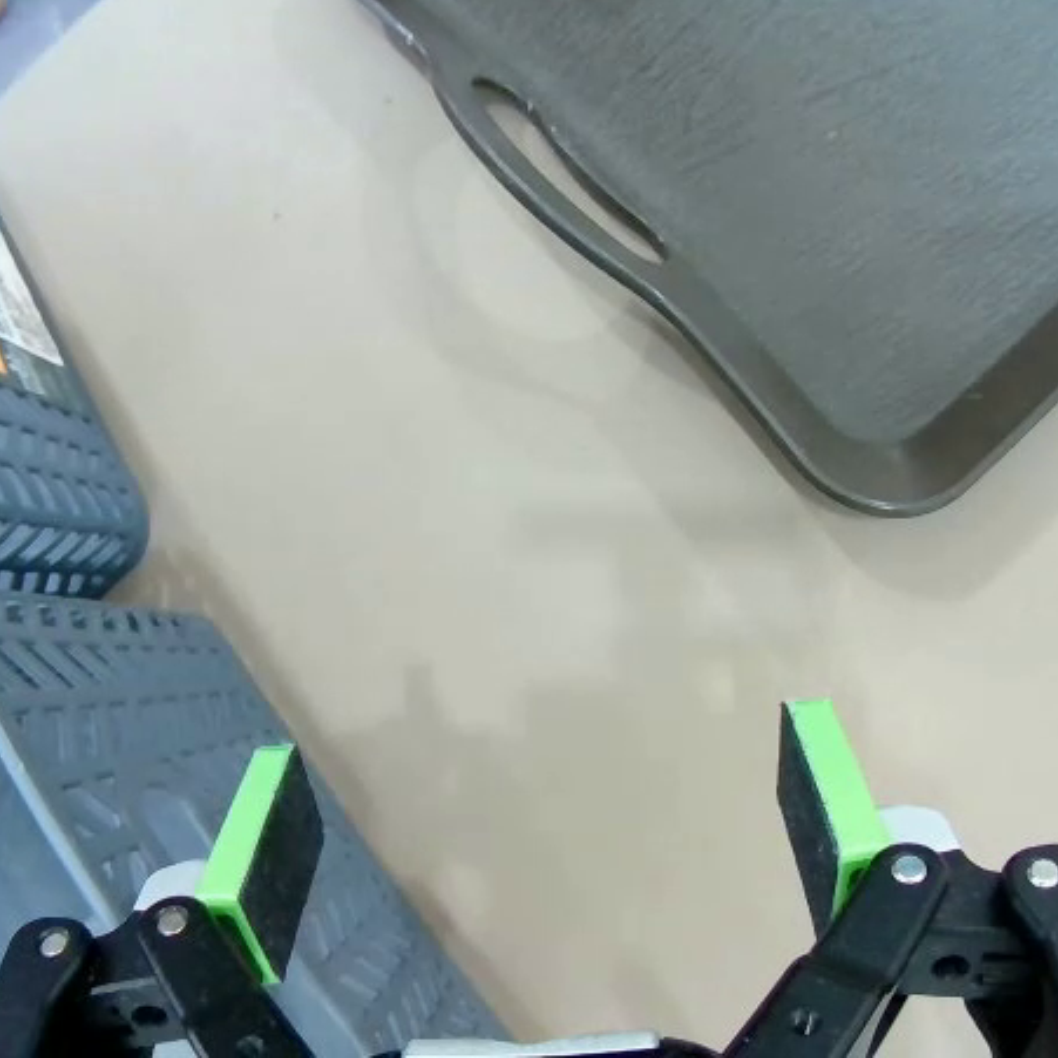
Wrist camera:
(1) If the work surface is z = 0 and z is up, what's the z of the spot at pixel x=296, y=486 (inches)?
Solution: 0.0 in
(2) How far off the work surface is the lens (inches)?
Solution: 9.7 in
